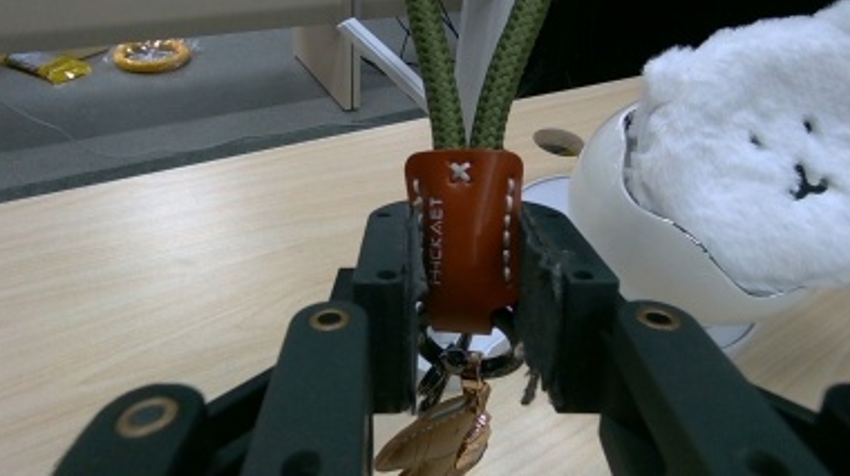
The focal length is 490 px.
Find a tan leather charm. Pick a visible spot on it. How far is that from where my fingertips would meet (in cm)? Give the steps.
Where the fingertips would meet: pixel (466, 240), depth ≈ 11.4 cm
Tan leather charm: pixel (461, 182), depth ≈ 9.5 cm
Forward = object depth - fingertip depth = 9.5 - 11.4 = -1.9 cm
Right of the fingertips ≈ -0.2 cm
Down from the fingertips ≈ -1.3 cm
Total distance = sqrt(forward^2 + right^2 + down^2) = sqrt((-1.9)^2 + (-0.2)^2 + (-1.3)^2) = 2.3 cm
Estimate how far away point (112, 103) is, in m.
1.632
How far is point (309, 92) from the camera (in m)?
1.833
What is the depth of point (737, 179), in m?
0.222
